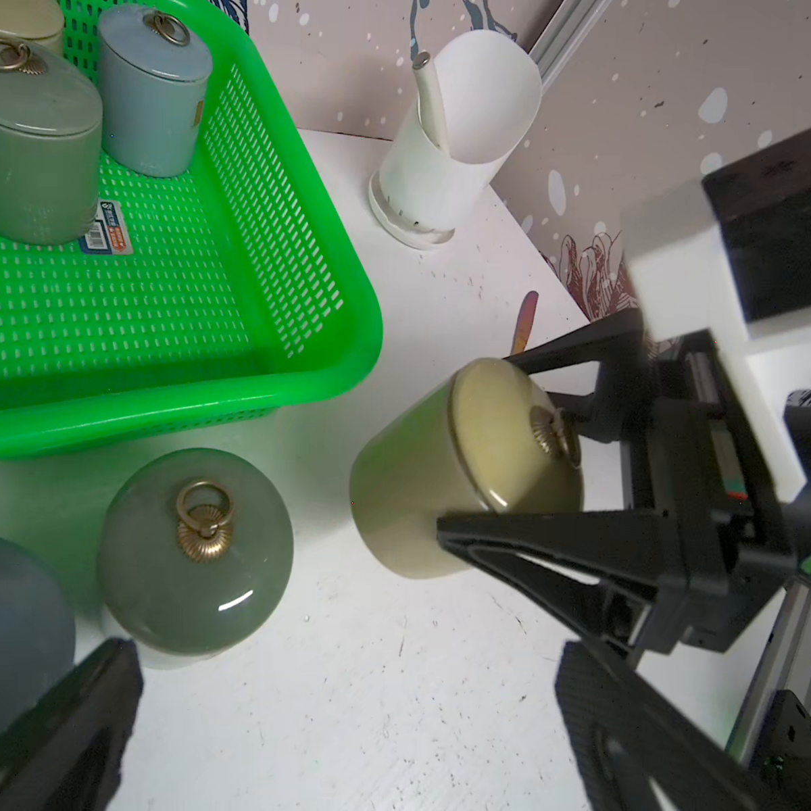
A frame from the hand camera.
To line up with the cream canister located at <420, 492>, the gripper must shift right.
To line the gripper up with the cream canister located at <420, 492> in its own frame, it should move 3 centimeters right and 3 centimeters down.
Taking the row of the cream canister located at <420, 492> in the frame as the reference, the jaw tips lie below it.
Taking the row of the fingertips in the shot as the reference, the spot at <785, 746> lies below it.
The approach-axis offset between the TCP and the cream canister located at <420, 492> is 9 centimeters.
